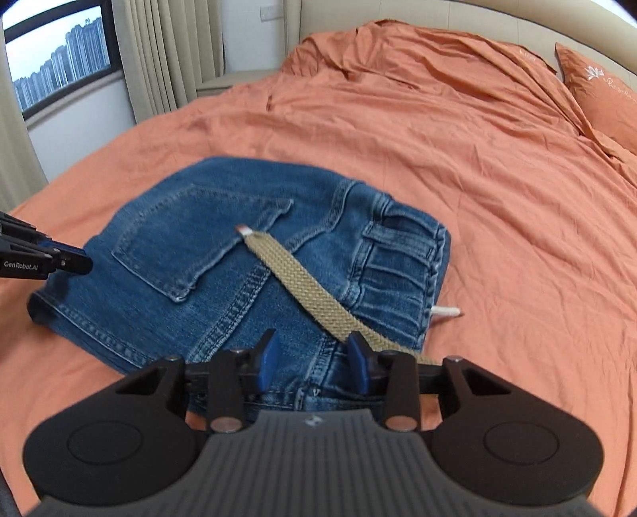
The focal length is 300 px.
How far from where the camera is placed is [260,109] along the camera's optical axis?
52.3cm

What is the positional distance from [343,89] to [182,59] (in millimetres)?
988

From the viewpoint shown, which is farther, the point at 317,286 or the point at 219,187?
the point at 219,187

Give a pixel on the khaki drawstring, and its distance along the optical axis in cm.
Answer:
(303,278), 16.8 cm

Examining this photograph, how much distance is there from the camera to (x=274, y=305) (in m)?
0.161

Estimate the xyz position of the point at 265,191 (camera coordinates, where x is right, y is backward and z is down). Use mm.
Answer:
(-48, -266, -70)

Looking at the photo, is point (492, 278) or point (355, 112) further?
point (355, 112)

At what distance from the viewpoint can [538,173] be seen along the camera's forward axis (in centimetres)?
34.3

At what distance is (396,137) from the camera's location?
0.397 m

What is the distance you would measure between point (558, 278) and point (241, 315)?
0.283m

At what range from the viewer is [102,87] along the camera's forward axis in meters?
0.843

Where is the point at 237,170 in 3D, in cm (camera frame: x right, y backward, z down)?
(-8.7, -30.1, -10.5)

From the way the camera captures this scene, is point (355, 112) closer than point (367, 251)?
No

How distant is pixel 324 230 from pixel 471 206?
0.178 m

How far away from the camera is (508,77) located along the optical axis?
1.805ft

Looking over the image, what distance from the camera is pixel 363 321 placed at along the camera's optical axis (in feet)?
0.526

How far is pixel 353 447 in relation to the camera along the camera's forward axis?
0.161ft

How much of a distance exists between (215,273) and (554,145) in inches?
25.24
